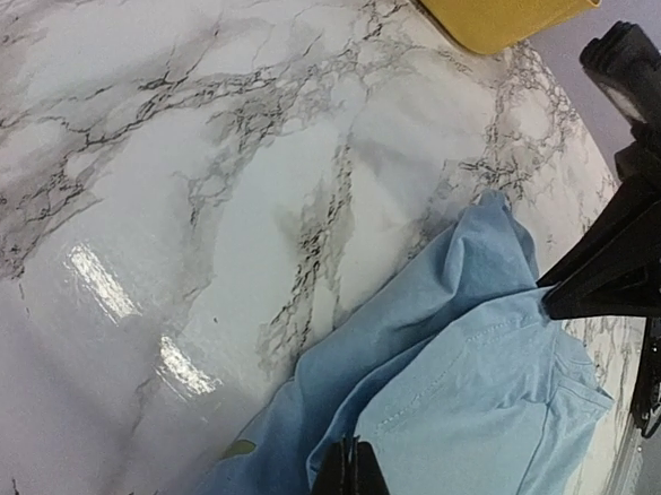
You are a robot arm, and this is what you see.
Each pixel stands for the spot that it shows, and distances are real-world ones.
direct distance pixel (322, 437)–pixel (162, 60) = 18.6 cm
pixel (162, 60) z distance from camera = 16.0 cm
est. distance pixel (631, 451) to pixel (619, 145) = 40.7 cm
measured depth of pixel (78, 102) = 13.6 cm
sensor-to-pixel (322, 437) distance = 13.9 cm
